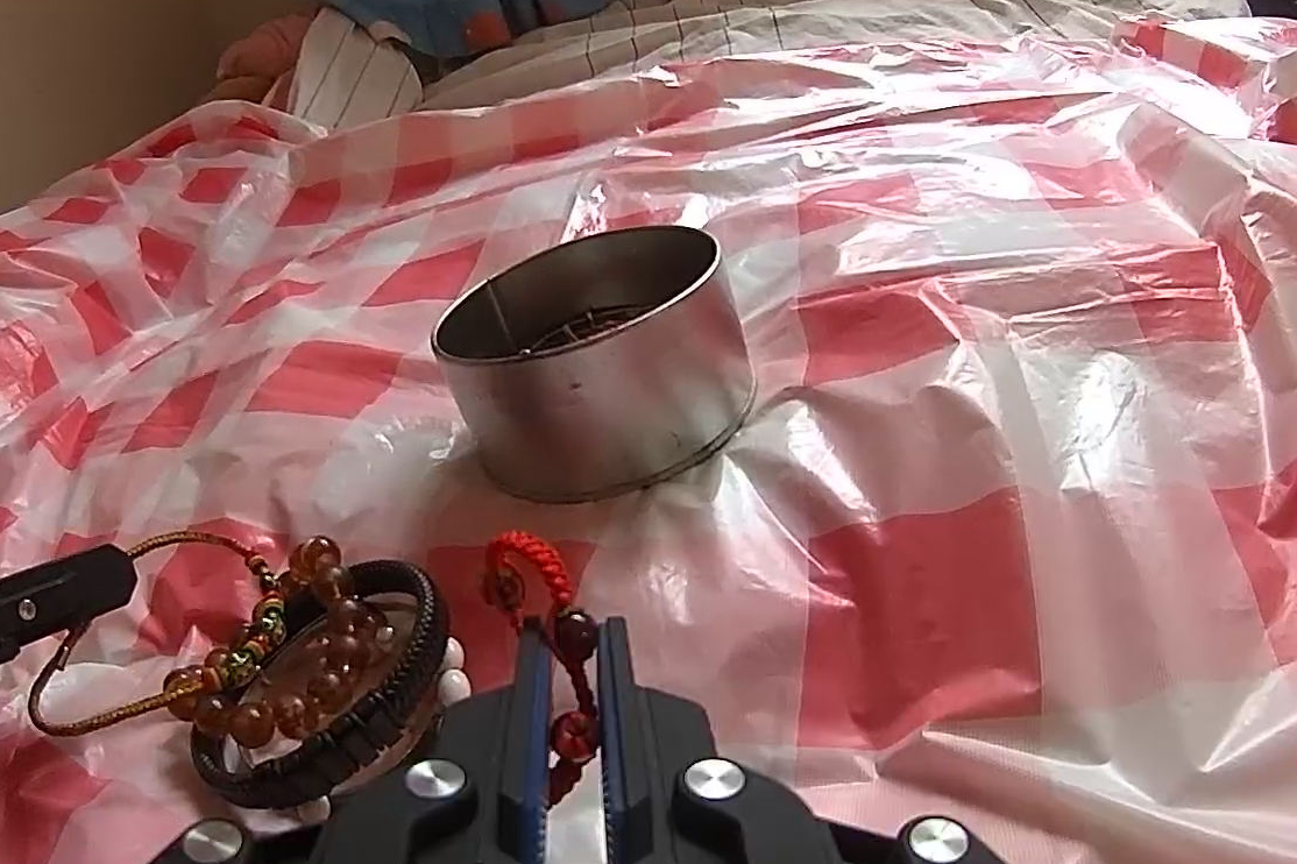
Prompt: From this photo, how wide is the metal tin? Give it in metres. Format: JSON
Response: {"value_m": 0.088}

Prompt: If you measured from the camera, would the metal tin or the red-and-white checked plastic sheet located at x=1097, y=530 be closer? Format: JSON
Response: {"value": "red-and-white checked plastic sheet"}

